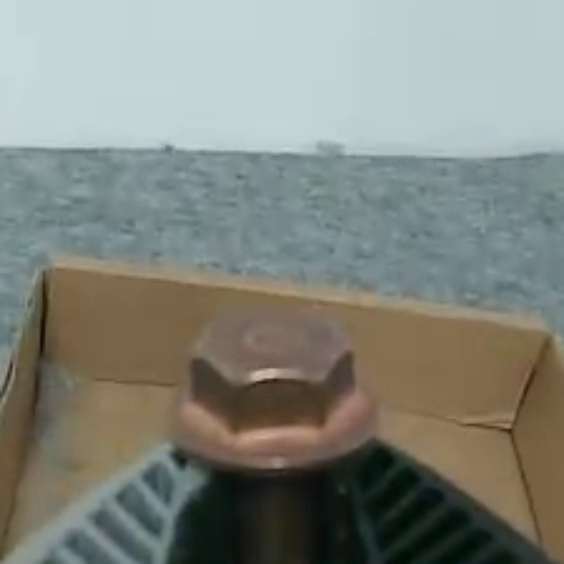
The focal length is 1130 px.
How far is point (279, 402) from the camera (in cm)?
11.4
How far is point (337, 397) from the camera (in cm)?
11.7
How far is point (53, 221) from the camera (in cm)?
44.1
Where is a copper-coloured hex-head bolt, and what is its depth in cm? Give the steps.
Position in the image: (271, 402)
Edges: (179, 393), (367, 393)
Size in pixels = 367 - 179 = 188 px
Real size ≈ 2.0 cm
Distance = focal length · real size / size in pixels = 1130 · 2.0 / 188 = 12.0 cm
